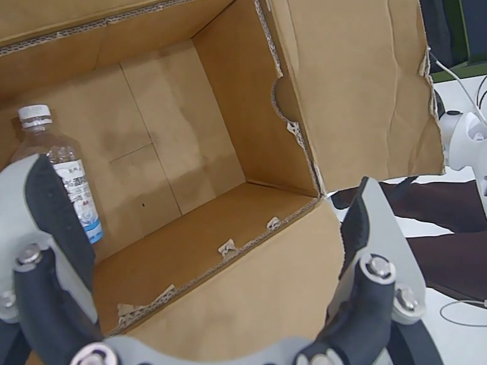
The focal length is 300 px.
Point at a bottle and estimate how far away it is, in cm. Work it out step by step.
Location: (42, 138)
Edge pixels: (21, 124), (100, 223)
Apparent size = sqrt((100 - 21)^2 + (223 - 124)^2) = 127 px
Real size: about 13.5 cm
Distance from the camera = focal length * real size / apparent size = 300 * 13.5 / 127 = 31.9 cm
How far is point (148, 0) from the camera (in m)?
0.236
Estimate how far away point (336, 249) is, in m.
0.317
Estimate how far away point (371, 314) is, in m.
0.072
